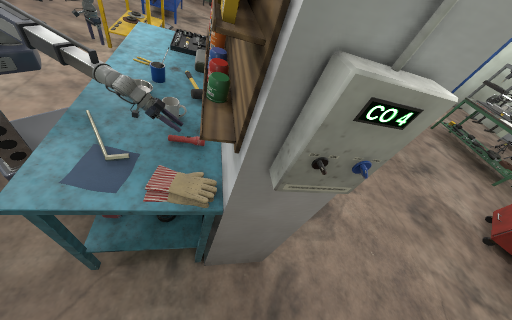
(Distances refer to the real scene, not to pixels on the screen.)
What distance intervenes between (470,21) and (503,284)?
10.378 feet

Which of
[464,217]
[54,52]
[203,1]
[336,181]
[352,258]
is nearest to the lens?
[336,181]

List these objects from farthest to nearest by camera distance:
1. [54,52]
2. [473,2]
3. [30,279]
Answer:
[30,279] → [54,52] → [473,2]

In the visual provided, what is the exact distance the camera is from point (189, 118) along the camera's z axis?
41.62 inches

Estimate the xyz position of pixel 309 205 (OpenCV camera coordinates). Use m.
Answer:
(0.229, 0.194, 0.831)

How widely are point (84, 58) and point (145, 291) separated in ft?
4.088

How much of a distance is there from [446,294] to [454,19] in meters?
2.446

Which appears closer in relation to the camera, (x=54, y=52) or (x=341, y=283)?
(x=54, y=52)

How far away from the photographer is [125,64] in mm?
1211

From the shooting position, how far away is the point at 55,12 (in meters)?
2.974

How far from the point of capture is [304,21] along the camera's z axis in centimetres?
30.7

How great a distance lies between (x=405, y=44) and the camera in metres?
0.358

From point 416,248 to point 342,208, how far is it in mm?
834

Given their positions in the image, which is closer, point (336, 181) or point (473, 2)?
point (473, 2)

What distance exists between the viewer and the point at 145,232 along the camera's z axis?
1.130 m

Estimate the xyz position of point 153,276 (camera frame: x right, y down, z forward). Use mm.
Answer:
(-645, 733, 1225)

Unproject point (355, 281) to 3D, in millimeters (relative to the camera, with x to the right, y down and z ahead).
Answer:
(810, 989, 1584)

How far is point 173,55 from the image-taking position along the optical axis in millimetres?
1465

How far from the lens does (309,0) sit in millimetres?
288

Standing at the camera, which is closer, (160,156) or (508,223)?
(160,156)

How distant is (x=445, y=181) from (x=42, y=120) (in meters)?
4.873

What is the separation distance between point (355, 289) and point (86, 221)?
2.039 meters

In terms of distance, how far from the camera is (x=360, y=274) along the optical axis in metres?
1.636
